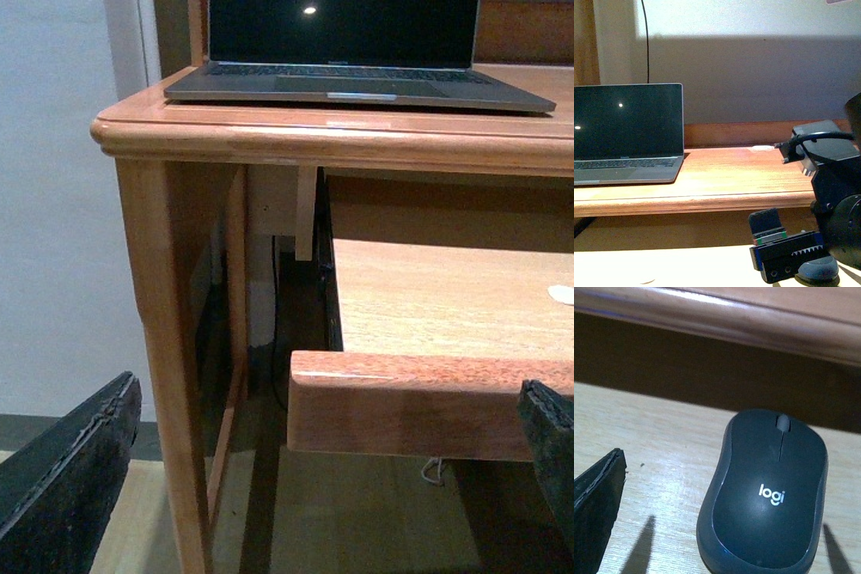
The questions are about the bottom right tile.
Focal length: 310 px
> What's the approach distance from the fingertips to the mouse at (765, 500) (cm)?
Estimated 1.7 cm.
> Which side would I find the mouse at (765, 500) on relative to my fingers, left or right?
Pretty sure it's right.
